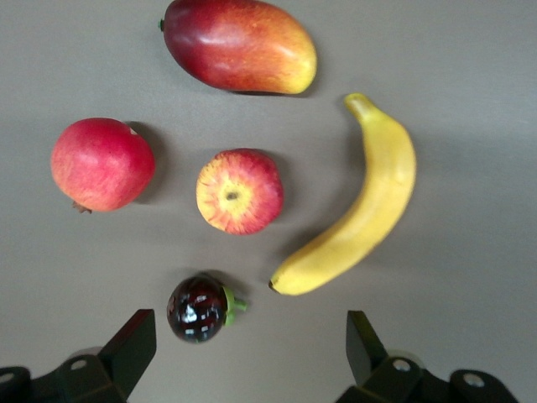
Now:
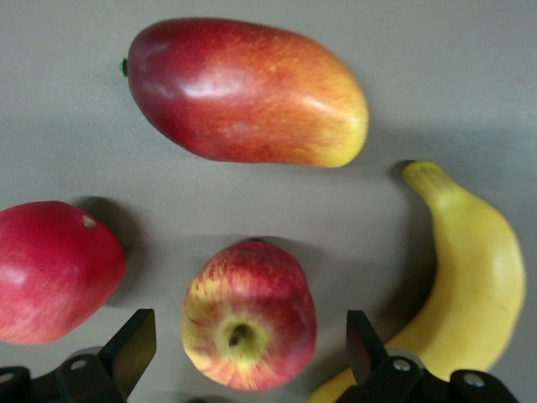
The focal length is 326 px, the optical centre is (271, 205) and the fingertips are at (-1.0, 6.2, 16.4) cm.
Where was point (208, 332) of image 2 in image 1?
[214, 190]
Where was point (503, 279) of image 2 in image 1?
[401, 165]
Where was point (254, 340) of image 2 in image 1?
[242, 198]
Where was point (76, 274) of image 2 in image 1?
[129, 159]
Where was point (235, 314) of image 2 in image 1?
[230, 180]
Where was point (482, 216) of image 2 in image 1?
[389, 126]
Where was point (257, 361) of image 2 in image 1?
[244, 211]
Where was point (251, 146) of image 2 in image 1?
[242, 75]
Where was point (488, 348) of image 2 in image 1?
[392, 211]
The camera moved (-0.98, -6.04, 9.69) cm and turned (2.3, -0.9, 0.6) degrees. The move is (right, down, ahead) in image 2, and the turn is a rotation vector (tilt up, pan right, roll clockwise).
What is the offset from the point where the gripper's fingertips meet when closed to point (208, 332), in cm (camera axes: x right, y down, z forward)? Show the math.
In image 1: (214, 190)
Lens distortion: small
With the camera's turn undone = (214, 190) rotated by (-2.3, 0.9, -0.6) degrees = (219, 204)
Parallax in y = 204 - 332 = -128 px
Pixels from centre = 204 - 205 = -1 px
Depth = (focal length * move down - pixels from centre * move ahead) / parallax = (326 * (-6.04) - (-1) * 9.69) / (-128) = (-1969.04 - (-9.69)) / (-128) = -1959.35 / (-128) = 15.3 cm
Right of the camera = (x - centre x) * depth / focal length = (208 - 271) * 15.3 / 326 = -3.0 cm
Down from the camera = (y - centre y) * depth / focal length = (332 - 205) * 15.3 / 326 = 6.0 cm
From the fingertips = (right, down, depth) - fingertips = (-3.0, 6.0, 15.3) - (-1.0, 6.2, 16.4) = (-2.0, -0.2, -1.1) cm
If I closed now, would that point be between the fingertips? yes
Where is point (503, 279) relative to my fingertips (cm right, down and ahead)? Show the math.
In image 1: (401, 165)
Lens distortion: small
With the camera's turn undone = (401, 165) rotated by (-2.3, 0.9, -0.6) degrees = (406, 177)
Parallax in y = 177 - 279 = -102 px
Pixels from centre = 177 - 205 = -28 px
Depth = (focal length * move down - pixels from centre * move ahead) / parallax = (326 * (-6.04) - (-28) * 9.69) / (-102) = (-1969.04 - (-271.32)) / (-102) = -1697.72 / (-102) = 16.6 cm
Right of the camera = (x - centre x) * depth / focal length = (503 - 271) * 16.6 / 326 = 11.8 cm
Down from the camera = (y - centre y) * depth / focal length = (279 - 205) * 16.6 / 326 = 3.8 cm
From the fingertips = (right, down, depth) - fingertips = (11.8, 3.8, 16.6) - (-1.0, 6.2, 16.4) = (12.8, -2.4, 0.2) cm
If I closed now, would that point be between the fingertips? no
